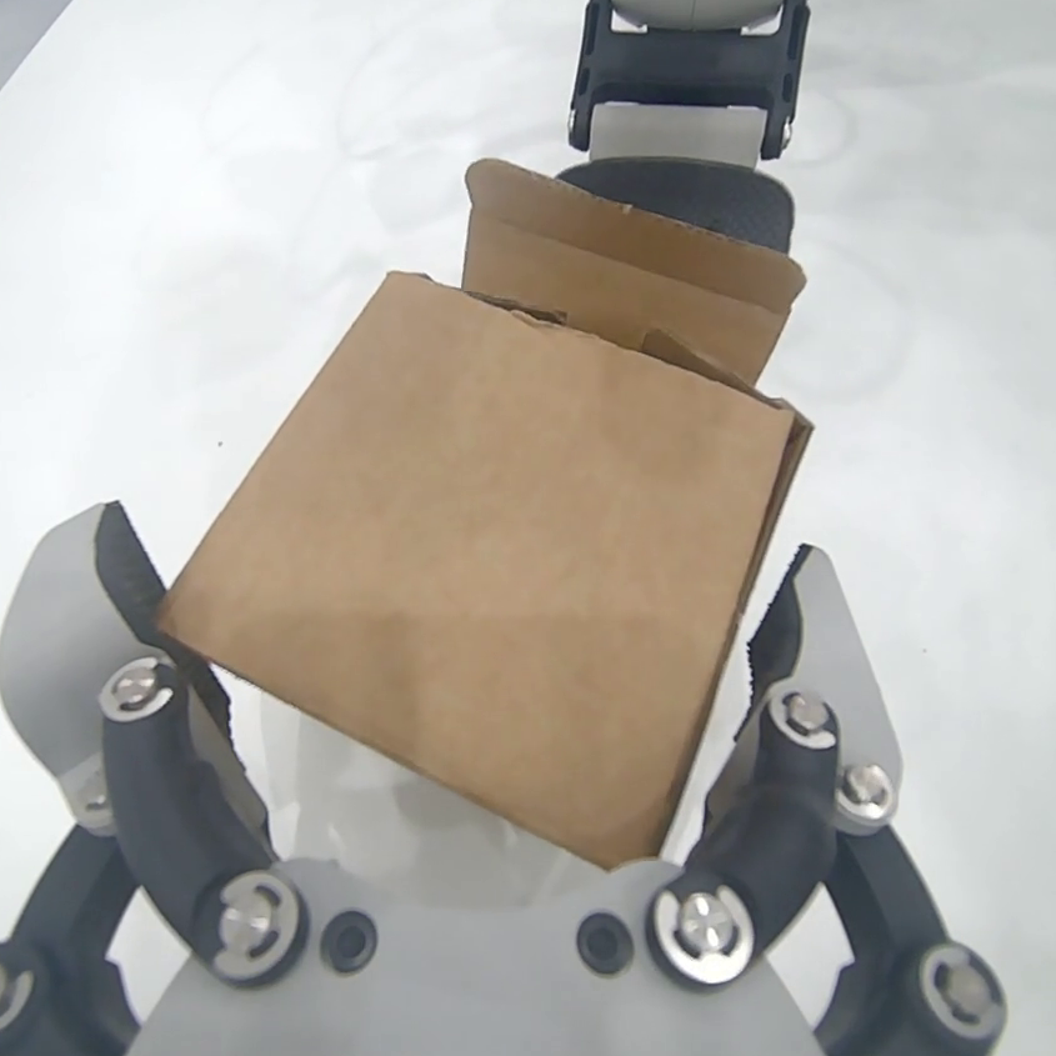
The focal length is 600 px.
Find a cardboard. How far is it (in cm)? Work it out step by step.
Location: (496, 545)
Opposite edges: (323, 367), (748, 592)
Size in the image = √((748 − 323)² + (592 − 367)²) = 481 px
Real size ≈ 8.8 cm
Distance = focal length × real size ÷ size in the image = 600 × 8.8 ÷ 481 = 11.0 cm
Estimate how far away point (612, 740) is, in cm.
8.8
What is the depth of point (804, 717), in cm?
8.1
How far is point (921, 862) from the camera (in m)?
0.144
